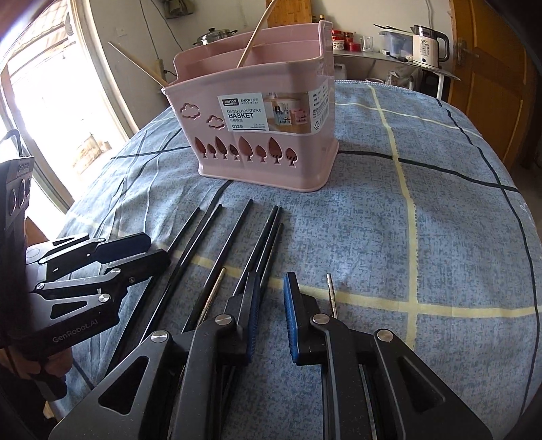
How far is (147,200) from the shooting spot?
0.208 m

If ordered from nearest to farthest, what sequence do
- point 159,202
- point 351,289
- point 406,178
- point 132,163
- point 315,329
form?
point 315,329, point 351,289, point 406,178, point 159,202, point 132,163

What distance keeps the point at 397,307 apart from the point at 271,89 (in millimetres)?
157

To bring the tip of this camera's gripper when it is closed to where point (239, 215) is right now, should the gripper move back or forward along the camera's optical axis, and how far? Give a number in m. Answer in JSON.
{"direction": "forward", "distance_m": 0.040}

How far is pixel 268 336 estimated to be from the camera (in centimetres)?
10.9

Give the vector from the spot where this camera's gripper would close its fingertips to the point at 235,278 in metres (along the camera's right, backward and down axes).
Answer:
(-0.024, -0.007, -0.002)

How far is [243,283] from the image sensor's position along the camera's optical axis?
133 mm

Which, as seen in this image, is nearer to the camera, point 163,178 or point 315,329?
point 315,329

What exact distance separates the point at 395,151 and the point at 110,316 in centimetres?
28.1

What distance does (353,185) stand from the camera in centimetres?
16.7

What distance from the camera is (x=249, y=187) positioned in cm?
18.9

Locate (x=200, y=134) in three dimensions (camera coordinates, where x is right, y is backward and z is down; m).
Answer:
(-0.066, -0.177, -0.088)

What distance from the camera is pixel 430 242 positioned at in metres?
0.119

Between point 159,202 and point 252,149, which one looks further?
point 159,202

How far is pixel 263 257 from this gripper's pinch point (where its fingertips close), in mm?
22

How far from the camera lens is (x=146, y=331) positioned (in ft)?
0.388

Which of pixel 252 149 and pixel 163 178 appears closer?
pixel 252 149

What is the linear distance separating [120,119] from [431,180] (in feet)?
4.961

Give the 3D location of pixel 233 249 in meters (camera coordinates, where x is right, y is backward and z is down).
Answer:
(-0.026, -0.151, 0.016)

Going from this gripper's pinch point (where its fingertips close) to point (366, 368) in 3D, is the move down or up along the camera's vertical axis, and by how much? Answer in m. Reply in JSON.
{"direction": "down", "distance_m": 0.018}

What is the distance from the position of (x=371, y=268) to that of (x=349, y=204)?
0.056 m

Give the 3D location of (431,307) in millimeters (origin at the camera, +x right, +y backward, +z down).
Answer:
(101, -94, 50)

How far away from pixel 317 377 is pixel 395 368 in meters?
0.057

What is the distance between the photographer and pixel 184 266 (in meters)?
0.147

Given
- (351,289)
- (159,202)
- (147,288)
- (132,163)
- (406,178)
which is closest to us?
(351,289)

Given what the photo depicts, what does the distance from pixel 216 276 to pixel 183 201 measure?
9.5 cm

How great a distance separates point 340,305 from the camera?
0.112 metres
